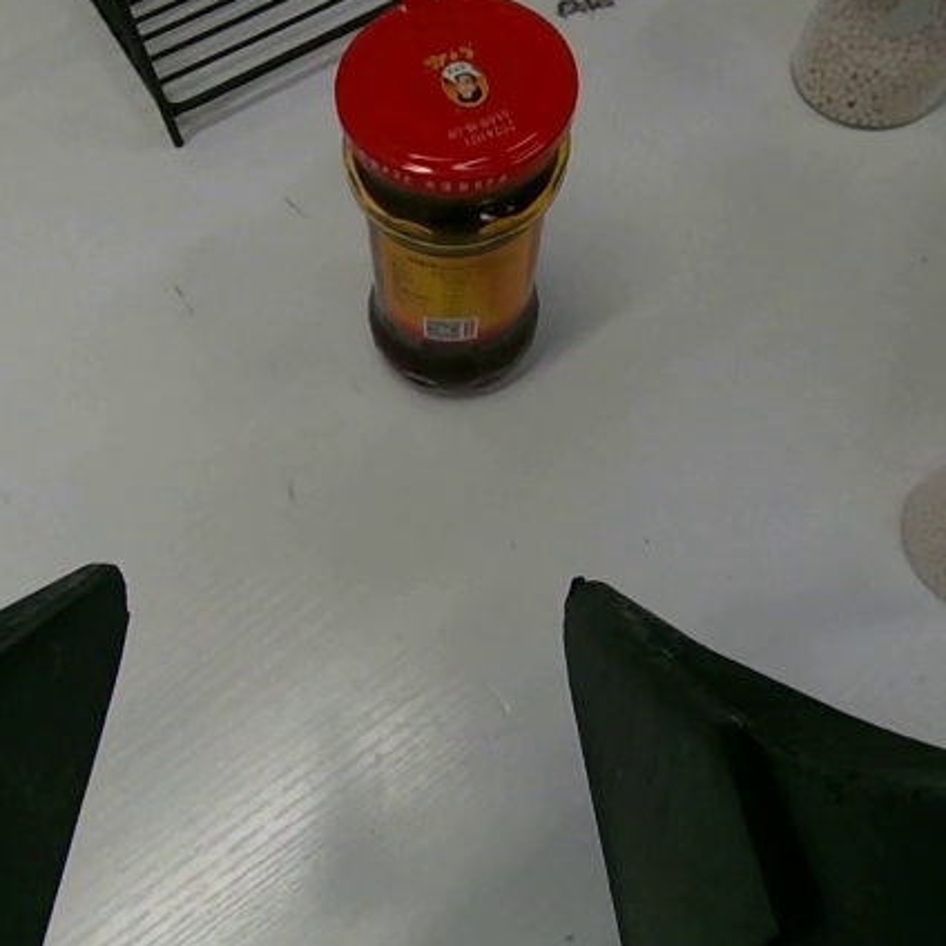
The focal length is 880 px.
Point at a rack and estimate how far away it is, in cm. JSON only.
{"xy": [208, 23], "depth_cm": 42.7}
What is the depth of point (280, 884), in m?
0.29
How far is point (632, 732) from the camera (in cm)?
10.9
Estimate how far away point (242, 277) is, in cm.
37.7
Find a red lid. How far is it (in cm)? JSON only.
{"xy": [456, 85], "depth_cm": 23.2}
